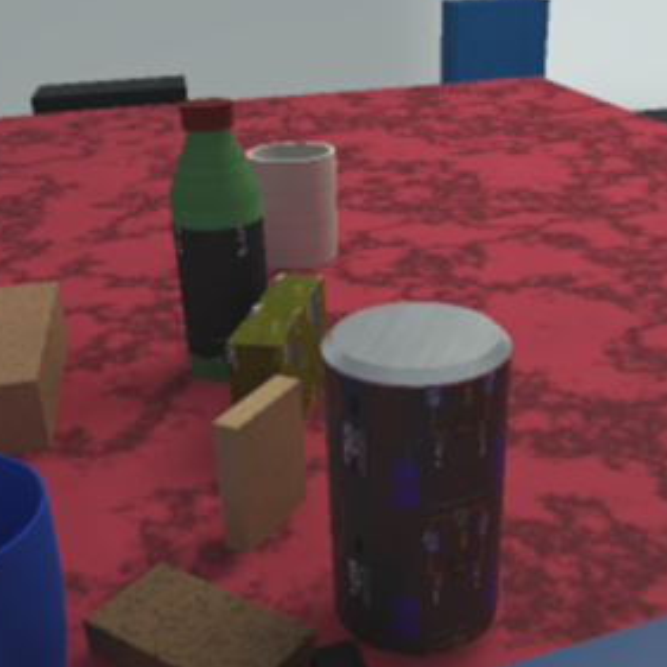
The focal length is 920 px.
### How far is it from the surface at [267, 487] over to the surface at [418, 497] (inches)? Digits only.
4.6

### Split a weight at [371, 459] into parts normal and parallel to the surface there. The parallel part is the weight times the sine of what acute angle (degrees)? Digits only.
90

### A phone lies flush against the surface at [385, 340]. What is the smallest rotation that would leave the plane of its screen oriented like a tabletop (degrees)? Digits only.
0

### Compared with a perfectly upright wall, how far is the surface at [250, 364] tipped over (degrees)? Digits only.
0

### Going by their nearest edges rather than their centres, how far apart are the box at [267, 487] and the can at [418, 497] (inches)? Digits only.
1.9

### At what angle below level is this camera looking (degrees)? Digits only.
23

